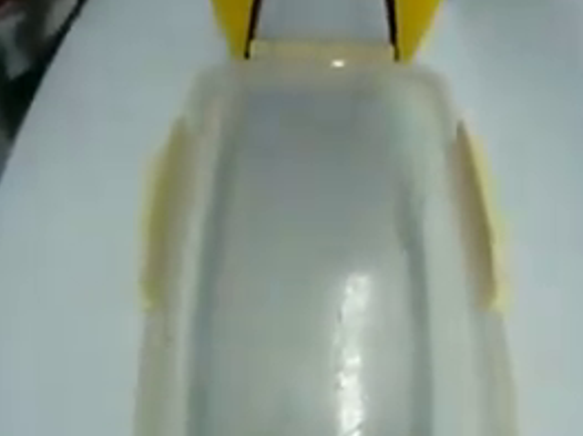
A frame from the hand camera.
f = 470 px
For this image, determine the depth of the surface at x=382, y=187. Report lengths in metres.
about 0.206 m
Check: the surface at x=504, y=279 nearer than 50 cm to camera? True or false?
true
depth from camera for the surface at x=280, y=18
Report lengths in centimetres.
about 33.7 cm
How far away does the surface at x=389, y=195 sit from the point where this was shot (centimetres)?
about 20.4 cm
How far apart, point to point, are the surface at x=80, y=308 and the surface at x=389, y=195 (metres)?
about 0.165 m
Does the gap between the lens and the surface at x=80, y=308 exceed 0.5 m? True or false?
false
